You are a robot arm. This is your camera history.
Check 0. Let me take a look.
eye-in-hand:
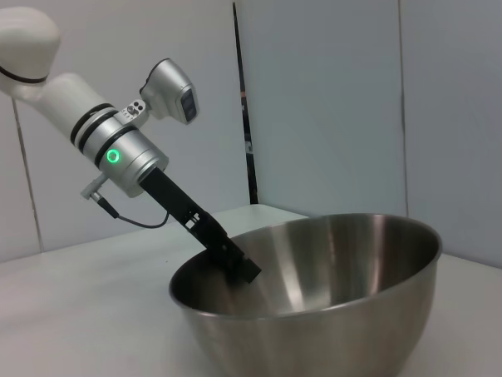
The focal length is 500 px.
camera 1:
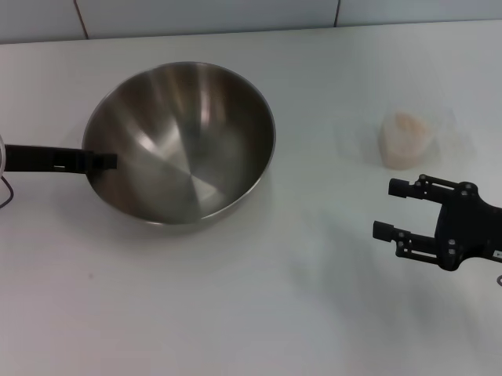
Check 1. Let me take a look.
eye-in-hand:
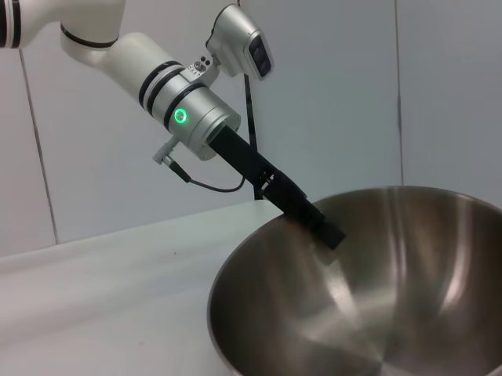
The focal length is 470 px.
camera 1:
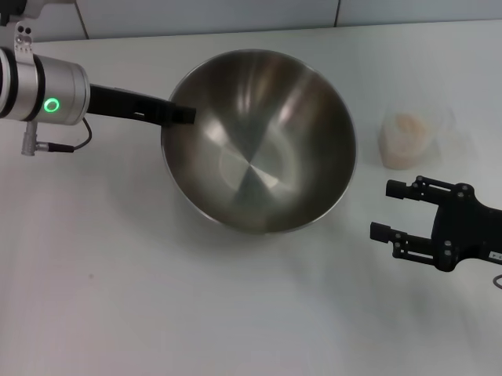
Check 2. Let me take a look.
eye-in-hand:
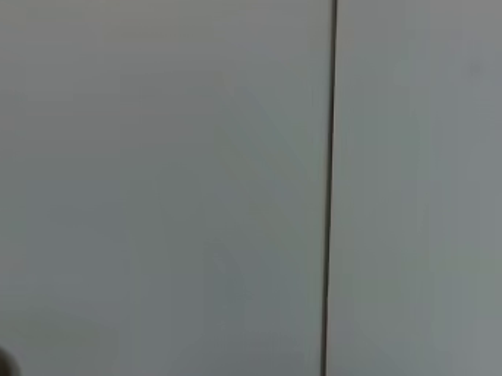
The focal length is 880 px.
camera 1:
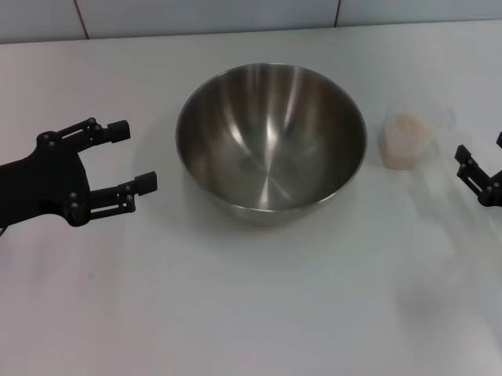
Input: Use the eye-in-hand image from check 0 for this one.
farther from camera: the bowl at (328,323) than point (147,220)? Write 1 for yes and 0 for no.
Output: 0
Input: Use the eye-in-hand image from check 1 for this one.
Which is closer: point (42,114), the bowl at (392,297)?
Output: The bowl at (392,297).
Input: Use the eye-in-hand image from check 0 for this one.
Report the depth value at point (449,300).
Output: Roughly 20.6 inches.
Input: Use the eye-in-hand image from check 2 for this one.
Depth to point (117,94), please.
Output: Roughly 20.0 inches.
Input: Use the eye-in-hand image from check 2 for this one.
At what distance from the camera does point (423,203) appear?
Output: Roughly 18.4 inches.
